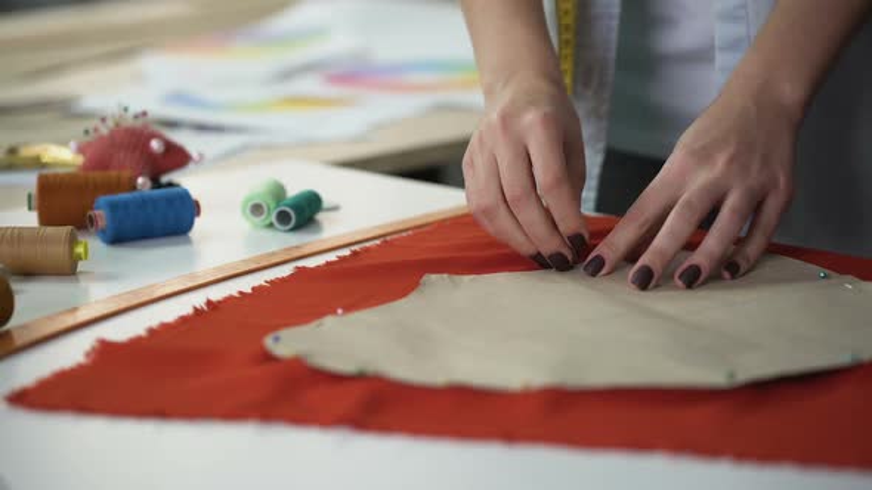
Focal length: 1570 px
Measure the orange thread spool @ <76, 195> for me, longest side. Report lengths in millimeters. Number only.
65

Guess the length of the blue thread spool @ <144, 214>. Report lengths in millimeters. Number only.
65

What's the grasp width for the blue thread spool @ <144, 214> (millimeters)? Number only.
27

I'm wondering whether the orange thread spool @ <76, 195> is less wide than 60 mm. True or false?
True

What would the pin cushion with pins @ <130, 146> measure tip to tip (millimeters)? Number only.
87

